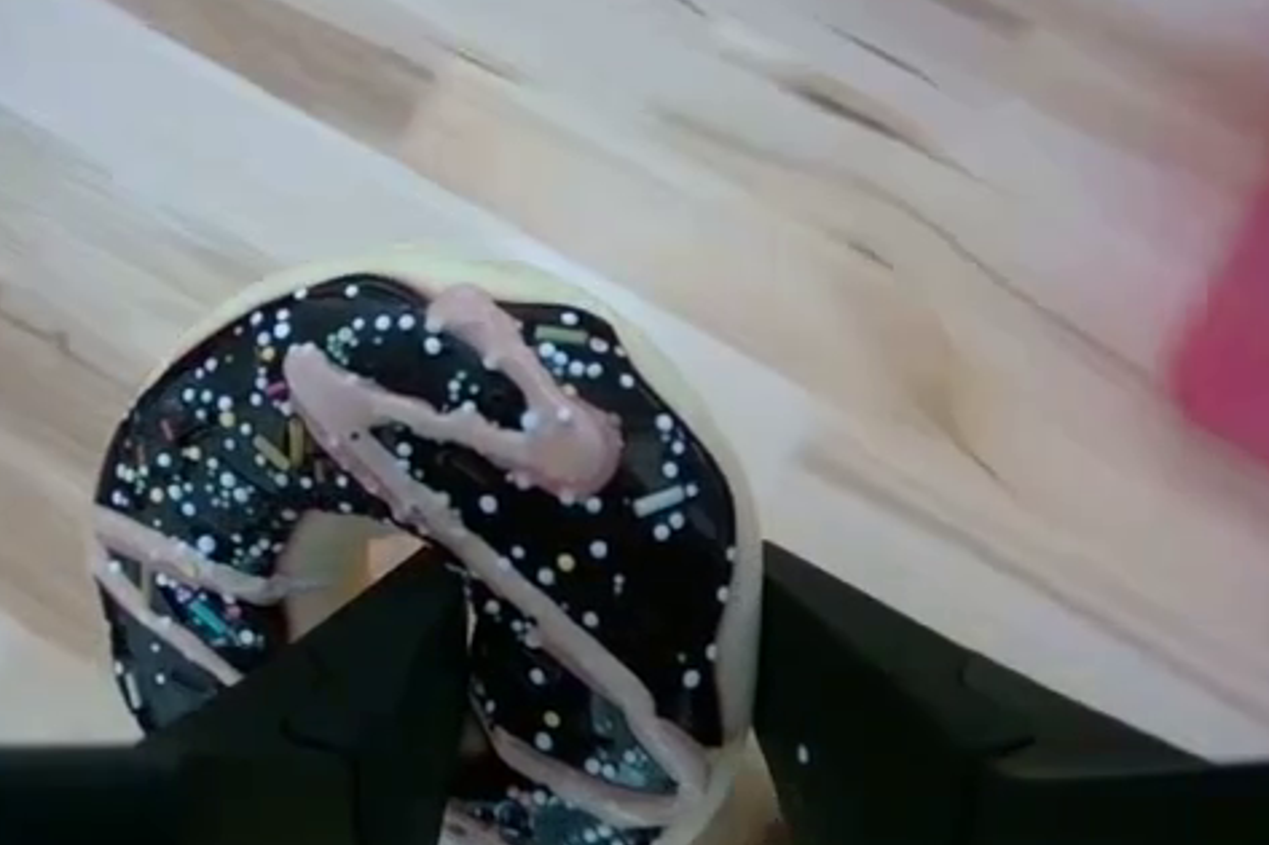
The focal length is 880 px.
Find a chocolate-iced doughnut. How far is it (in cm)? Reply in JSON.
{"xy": [417, 392], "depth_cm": 9.3}
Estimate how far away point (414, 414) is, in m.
0.093
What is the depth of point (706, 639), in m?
0.092
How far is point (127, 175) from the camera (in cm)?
26.6
